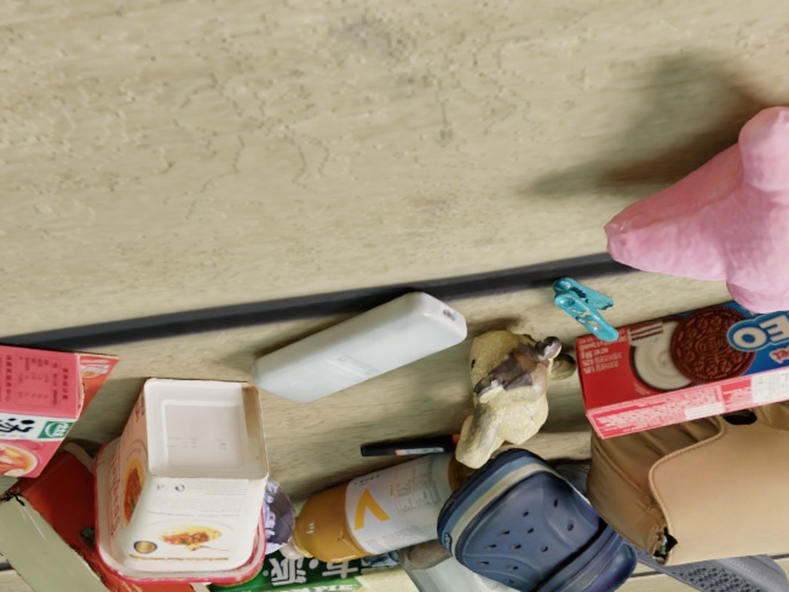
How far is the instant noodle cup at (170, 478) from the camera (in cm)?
75.0
